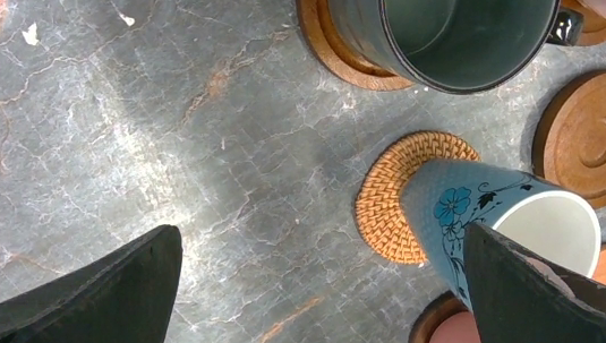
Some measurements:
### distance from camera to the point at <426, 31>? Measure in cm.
Approximately 29.1 centimeters.

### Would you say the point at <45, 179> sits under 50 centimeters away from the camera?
Yes.

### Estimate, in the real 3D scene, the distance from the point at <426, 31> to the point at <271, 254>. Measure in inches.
Approximately 6.8 inches.

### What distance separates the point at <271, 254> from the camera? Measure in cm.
Approximately 33.0 centimeters.

